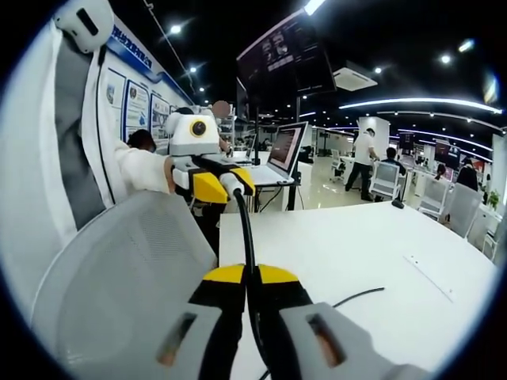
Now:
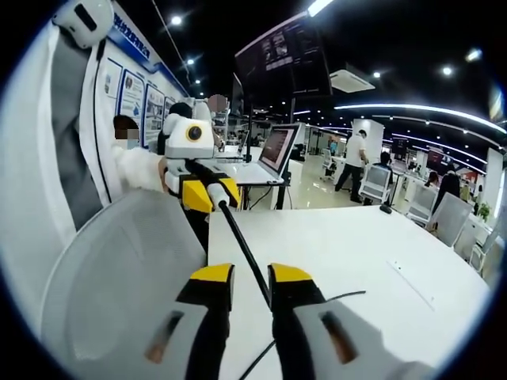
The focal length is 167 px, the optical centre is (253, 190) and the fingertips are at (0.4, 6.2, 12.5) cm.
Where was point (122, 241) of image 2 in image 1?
[126, 241]
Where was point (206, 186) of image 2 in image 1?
[218, 176]
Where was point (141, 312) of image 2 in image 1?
[147, 315]
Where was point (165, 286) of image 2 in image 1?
[174, 289]
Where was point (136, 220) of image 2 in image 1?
[141, 221]
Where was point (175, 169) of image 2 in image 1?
[183, 165]
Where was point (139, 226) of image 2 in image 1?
[144, 227]
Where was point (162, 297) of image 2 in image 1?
[171, 299]
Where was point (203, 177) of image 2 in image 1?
[213, 169]
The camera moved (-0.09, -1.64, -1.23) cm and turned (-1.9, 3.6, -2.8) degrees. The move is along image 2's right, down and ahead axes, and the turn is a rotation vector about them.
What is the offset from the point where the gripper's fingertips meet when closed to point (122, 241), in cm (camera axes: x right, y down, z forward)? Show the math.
Same point in image 1: (126, 241)
Lens distortion: too large to triangulate
Estimated depth ≈ 18.2 cm
Right of the camera ≈ -19.4 cm
Down from the camera ≈ 7.4 cm
Offset = (right, down, depth) − fingertips = (-19.4, 7.4, 18.2) − (0.4, 6.2, 12.5) = (-19.8, 1.2, 5.7) cm
Between the fingers? no
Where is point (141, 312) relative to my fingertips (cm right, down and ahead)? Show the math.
Same point in image 1: (147, 315)
Lens distortion: too large to triangulate
Estimated depth ≈ 15.1 cm
Right of the camera ≈ -16.3 cm
Down from the camera ≈ 17.6 cm
Offset = (right, down, depth) − fingertips = (-16.3, 17.6, 15.1) − (0.4, 6.2, 12.5) = (-16.7, 11.4, 2.6) cm
Between the fingers? no
